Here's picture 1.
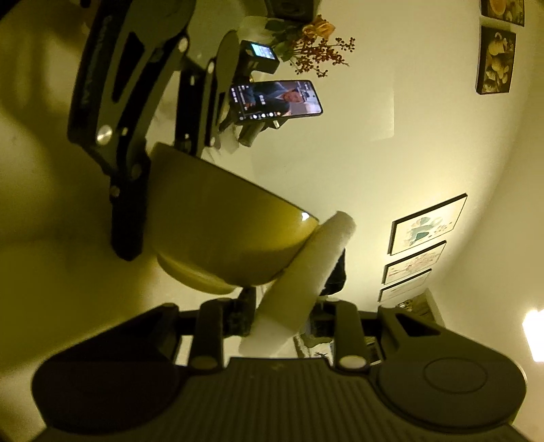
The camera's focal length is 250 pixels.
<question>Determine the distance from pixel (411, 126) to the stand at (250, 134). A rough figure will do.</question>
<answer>3 ft</answer>
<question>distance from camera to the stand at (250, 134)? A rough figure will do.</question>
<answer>2 ft</answer>
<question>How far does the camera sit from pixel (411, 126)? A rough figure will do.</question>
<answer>4 ft</answer>
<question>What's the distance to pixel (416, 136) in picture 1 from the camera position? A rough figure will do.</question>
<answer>4 ft</answer>
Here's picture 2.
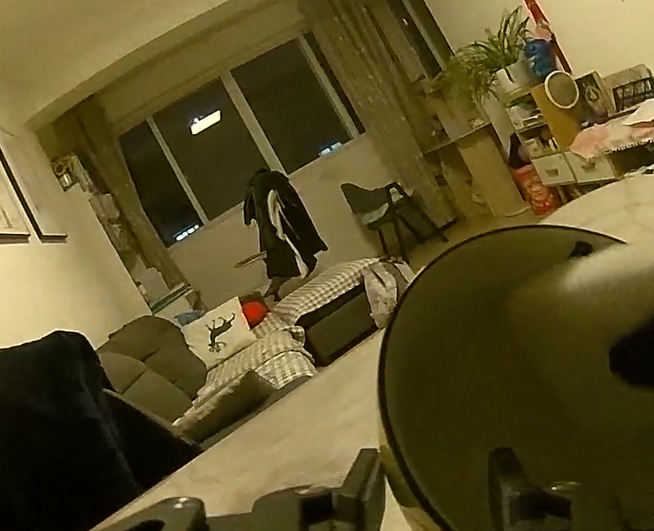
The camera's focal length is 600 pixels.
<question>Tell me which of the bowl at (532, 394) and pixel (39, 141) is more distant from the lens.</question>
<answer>pixel (39, 141)</answer>
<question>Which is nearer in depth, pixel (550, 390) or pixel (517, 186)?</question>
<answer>pixel (550, 390)</answer>
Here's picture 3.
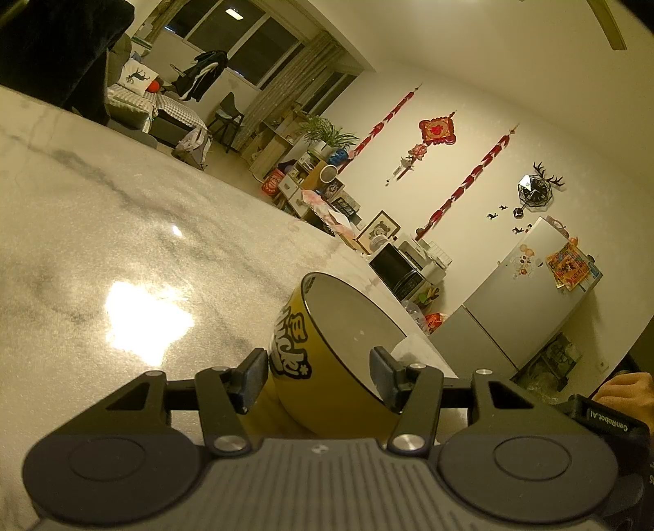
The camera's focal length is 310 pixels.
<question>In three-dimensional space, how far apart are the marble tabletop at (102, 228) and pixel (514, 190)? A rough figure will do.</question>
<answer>10 ft</answer>
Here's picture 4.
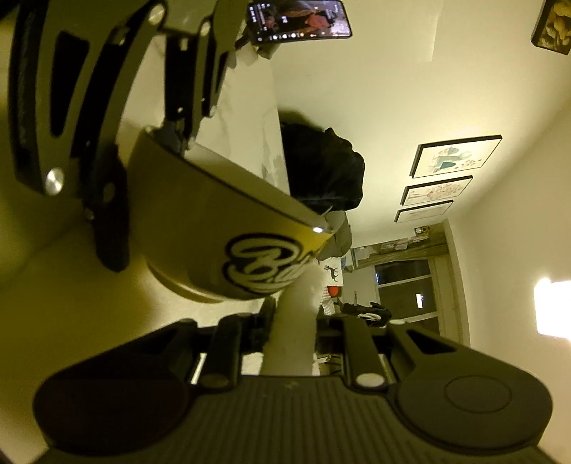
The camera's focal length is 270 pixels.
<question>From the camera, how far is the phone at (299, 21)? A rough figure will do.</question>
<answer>1 ft</answer>
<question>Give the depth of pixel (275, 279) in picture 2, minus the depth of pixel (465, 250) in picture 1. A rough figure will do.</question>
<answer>6 ft</answer>
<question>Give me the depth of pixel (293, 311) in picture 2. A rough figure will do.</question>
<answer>12 ft</answer>
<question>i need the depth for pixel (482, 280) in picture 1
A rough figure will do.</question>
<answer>8 ft</answer>
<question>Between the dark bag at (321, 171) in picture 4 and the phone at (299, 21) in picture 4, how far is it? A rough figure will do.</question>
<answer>3 ft</answer>
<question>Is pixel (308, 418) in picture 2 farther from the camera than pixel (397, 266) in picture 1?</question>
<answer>nope</answer>
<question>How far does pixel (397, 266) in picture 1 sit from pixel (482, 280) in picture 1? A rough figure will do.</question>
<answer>4 ft</answer>
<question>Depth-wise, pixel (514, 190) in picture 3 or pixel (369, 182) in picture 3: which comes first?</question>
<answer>pixel (514, 190) in picture 3</answer>
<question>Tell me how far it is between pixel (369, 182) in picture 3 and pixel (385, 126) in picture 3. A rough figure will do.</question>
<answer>3 ft</answer>
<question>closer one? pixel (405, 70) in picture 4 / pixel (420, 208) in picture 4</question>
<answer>pixel (405, 70) in picture 4</answer>
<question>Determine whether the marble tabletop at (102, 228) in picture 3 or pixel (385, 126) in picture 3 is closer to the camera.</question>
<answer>the marble tabletop at (102, 228) in picture 3</answer>
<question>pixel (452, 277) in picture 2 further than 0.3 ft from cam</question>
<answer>yep</answer>
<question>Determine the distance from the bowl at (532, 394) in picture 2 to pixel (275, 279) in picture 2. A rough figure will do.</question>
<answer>14 ft</answer>
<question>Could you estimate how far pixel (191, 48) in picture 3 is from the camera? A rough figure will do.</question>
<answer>11 ft</answer>
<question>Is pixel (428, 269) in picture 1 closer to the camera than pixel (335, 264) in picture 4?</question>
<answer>yep</answer>
